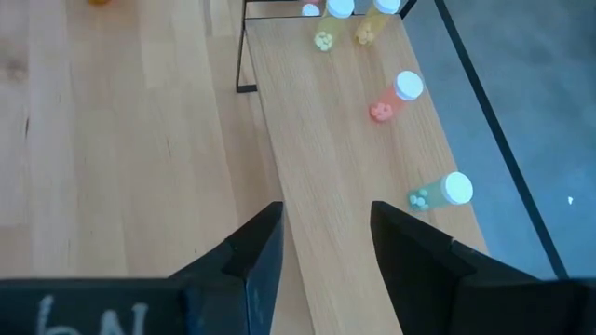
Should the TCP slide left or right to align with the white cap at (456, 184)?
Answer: Right
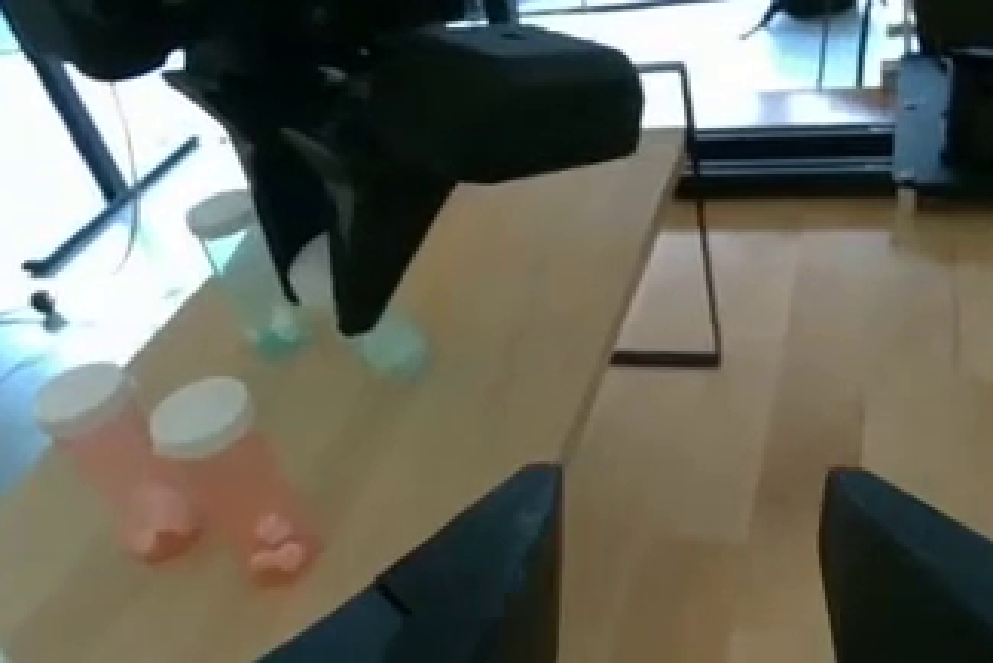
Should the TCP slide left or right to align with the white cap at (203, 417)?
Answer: Left
